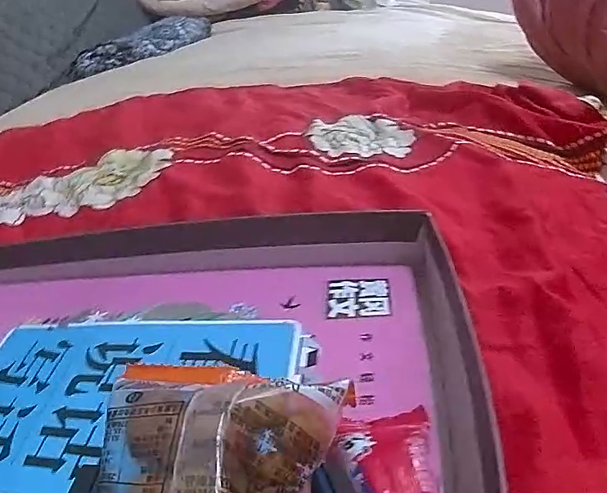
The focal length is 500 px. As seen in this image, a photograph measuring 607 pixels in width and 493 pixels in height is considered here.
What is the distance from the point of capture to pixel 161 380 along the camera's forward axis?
0.115 metres

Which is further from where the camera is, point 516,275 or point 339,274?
point 339,274

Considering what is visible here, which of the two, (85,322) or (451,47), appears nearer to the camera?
(85,322)

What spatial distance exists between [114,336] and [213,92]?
0.439 m

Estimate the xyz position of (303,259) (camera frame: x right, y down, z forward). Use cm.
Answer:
(0.0, 0.7, 27.6)

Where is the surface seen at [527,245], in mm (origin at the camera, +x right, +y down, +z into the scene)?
(126, -5, 264)

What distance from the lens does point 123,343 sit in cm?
23.1

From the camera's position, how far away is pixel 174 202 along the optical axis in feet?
1.168

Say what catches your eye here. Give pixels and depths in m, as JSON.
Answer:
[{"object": "red packet", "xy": [407, 470], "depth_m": 0.126}, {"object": "box", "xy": [458, 401], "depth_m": 0.166}, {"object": "brown cake", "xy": [219, 486], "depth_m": 0.093}]

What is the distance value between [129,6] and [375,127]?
1.470 m

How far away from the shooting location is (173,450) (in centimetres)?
9.9

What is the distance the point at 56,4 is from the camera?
1150mm

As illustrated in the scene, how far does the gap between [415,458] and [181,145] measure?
398mm

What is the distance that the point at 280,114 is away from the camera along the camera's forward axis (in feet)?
1.676

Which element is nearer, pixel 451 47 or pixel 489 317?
pixel 489 317

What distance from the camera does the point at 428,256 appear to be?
24.9 centimetres

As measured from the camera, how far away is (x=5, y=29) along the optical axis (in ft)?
3.122

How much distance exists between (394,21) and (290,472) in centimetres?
133.1
